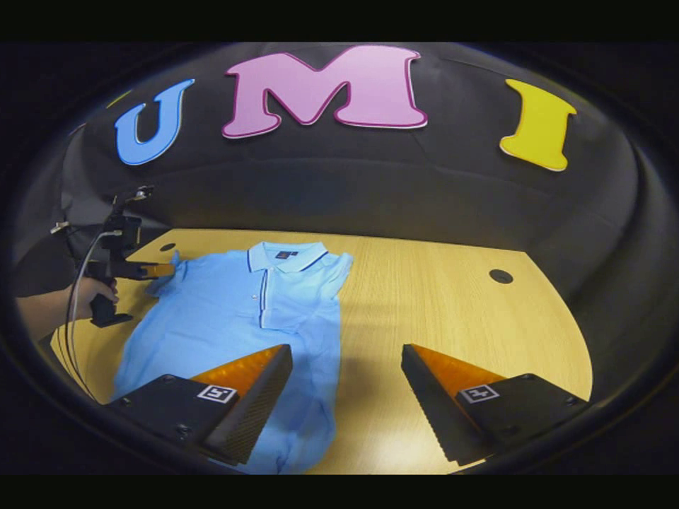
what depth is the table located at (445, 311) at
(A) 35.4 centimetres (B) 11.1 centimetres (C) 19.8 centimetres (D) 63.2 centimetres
(A) 35.4 centimetres
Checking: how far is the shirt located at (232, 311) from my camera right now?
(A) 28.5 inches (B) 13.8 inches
(B) 13.8 inches
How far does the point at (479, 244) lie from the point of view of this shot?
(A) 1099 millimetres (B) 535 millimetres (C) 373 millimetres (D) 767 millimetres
(B) 535 millimetres
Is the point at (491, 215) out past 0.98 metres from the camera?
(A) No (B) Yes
(A) No
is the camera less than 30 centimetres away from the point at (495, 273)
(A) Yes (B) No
(B) No
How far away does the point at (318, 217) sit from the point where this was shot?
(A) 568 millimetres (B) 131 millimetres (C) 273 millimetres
(A) 568 millimetres
